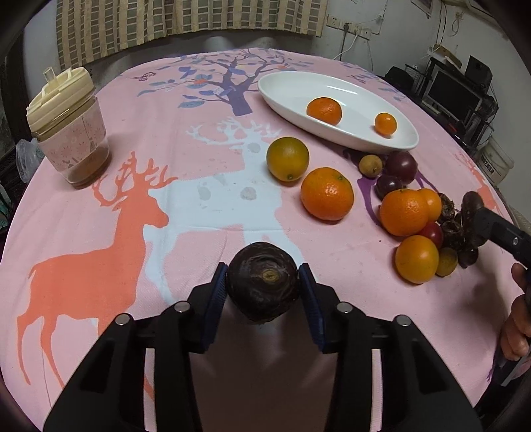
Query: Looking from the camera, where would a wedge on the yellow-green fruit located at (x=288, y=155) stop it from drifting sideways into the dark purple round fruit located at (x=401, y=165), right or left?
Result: Right
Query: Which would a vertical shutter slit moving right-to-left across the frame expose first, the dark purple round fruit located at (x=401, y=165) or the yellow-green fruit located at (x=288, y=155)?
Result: The dark purple round fruit
